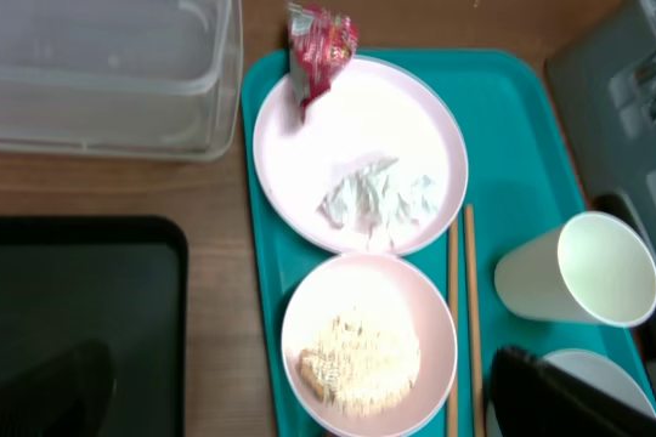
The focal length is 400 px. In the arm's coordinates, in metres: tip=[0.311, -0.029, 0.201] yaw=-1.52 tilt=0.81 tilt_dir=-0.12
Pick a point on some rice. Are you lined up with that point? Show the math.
Rice: at (360, 362)
Spot straight below the gripper: (251, 357)
Error right in the image ≈ 0.076 m
Error up in the image ≈ -0.003 m
Image right, in the arm's axes = (cos(yaw), sin(yaw)) = (cos(-1.52), sin(-1.52)) = (0.051, -0.999)
Image up, in the arm's axes = (-sin(yaw), cos(yaw)) = (0.999, 0.051)
Move = error right × image right + error up × image up = 0.076 × (0.051, -0.999) + (-0.003) × (0.999, 0.051) = (0.001, -0.076) m
Goal = tip + move = (0.311, -0.029) + (0.001, -0.076) = (0.312, -0.105) m
Length of the move = √(0.001² + (-0.076)²) = 0.076 m
Lined up (within 0.02 m)? 0.076 ≥ 0.02, so no
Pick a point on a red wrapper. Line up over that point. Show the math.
Red wrapper: at (322, 30)
Spot straight below the gripper: (251, 357)
Error right in the image ≈ 0.047 m
Error up in the image ≈ 0.272 m
Image right, in the arm's axes = (cos(yaw), sin(yaw)) = (cos(-1.52), sin(-1.52)) = (0.051, -0.999)
Image up, in the arm's axes = (-sin(yaw), cos(yaw)) = (0.999, 0.051)
Move = error right × image right + error up × image up = 0.047 × (0.051, -0.999) + 0.272 × (0.999, 0.051) = (0.274, -0.033) m
Goal = tip + move = (0.311, -0.029) + (0.274, -0.033) = (0.585, -0.062) m
Length of the move = √(0.274² + (-0.033)²) = 0.276 m
Lined up already (within 0.02 m)? 0.276 ≥ 0.02, so no
